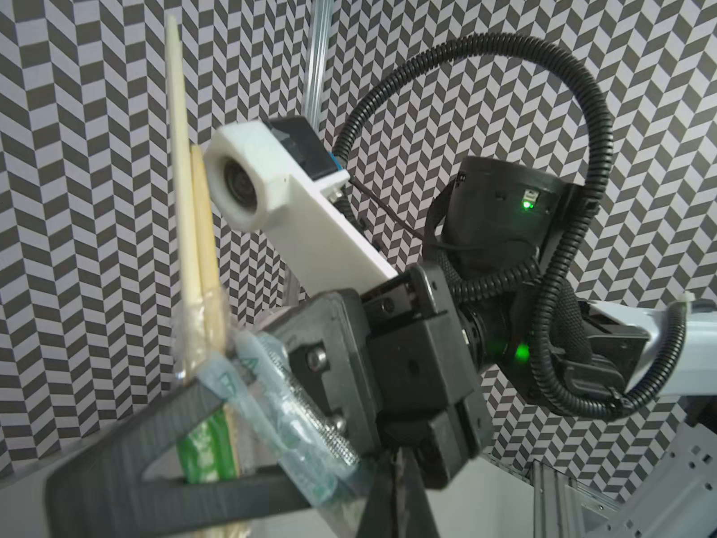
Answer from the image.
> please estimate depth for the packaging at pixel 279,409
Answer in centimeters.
Close to 8.9 centimeters.
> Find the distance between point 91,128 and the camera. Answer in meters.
0.427 meters or so.
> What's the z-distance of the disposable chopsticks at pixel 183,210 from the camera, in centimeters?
That's 11.0 centimeters.
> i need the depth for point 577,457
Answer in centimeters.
It's about 54.7 centimeters away.
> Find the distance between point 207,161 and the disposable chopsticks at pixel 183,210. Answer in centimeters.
Looks like 2.7 centimeters.
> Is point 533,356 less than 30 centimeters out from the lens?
Yes
